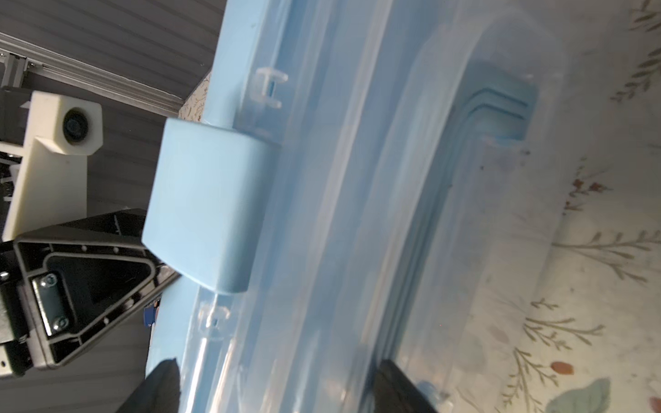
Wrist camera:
What is the depth value of the spot at (x=59, y=335)?
a) 7.4 cm
b) 13.0 cm
c) 4.2 cm
Answer:
b) 13.0 cm
Please tell me the depth of the spot at (x=578, y=96) as seen from the camera.
a) 29.6 cm
b) 18.6 cm
Answer:
b) 18.6 cm
Depth of the spot at (x=546, y=325) from the viewer?
a) 18.0 cm
b) 9.9 cm
Answer:
a) 18.0 cm
Is the spot at (x=31, y=25) or is the spot at (x=236, y=350) the farther one from the camera?
a) the spot at (x=236, y=350)
b) the spot at (x=31, y=25)
Answer:
b) the spot at (x=31, y=25)
the depth at the spot at (x=605, y=47)?
a) 18.1 cm
b) 8.4 cm
Answer:
a) 18.1 cm
So how far away from us is the spot at (x=2, y=150) in this picture?
a) 7.4 cm
b) 14.6 cm
Answer:
b) 14.6 cm
How far would I have to move to get from the spot at (x=605, y=47) to the spot at (x=2, y=150) in a straight line?
a) 13.1 cm
b) 20.7 cm
c) 32.8 cm
d) 8.3 cm
Answer:
c) 32.8 cm
